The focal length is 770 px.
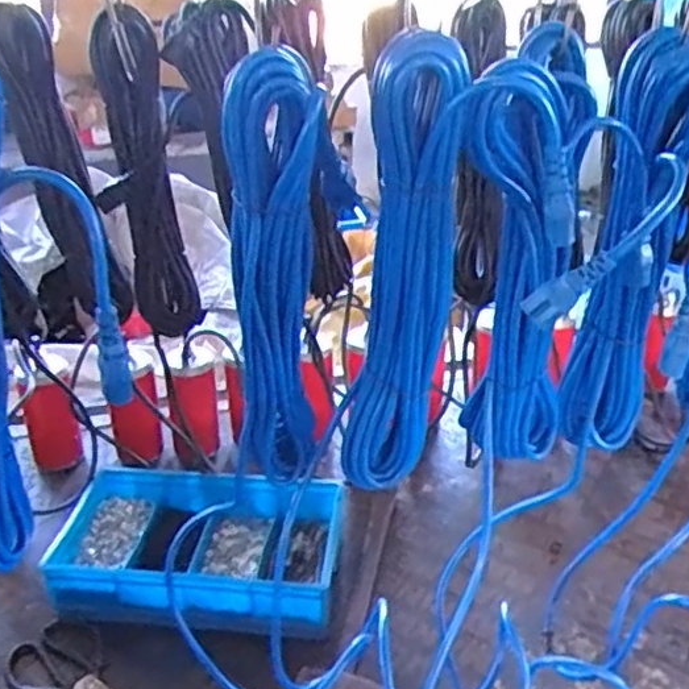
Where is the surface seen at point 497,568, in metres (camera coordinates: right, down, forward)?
(0.196, 0.287, 0.987)

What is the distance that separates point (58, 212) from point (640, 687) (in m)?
0.82

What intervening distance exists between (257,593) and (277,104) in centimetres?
59.2

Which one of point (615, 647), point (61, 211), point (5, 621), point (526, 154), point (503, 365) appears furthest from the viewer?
point (5, 621)

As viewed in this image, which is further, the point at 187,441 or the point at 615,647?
the point at 187,441

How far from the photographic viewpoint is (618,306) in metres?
0.62

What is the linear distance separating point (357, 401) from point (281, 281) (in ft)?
0.40

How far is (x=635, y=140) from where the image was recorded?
21.18 inches

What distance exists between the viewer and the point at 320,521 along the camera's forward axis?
100.2 cm

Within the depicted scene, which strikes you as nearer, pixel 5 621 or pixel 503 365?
pixel 503 365

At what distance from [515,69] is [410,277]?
153 millimetres

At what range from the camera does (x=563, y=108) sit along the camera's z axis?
0.52 m

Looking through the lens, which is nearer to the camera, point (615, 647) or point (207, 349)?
point (615, 647)

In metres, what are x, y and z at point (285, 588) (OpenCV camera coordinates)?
(-0.066, 0.272, 0.860)

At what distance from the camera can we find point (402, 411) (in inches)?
23.92

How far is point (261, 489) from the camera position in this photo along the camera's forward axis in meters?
1.01

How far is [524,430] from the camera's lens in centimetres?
64.7

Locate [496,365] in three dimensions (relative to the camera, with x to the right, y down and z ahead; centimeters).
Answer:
(12.3, 1.7, 62.0)

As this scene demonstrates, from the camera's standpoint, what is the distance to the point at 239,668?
85.7cm

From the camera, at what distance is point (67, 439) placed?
4.214 feet

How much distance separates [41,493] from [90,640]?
310 mm

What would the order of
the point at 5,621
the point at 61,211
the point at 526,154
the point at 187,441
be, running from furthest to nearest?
the point at 187,441 > the point at 5,621 > the point at 61,211 > the point at 526,154

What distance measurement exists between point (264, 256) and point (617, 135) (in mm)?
260
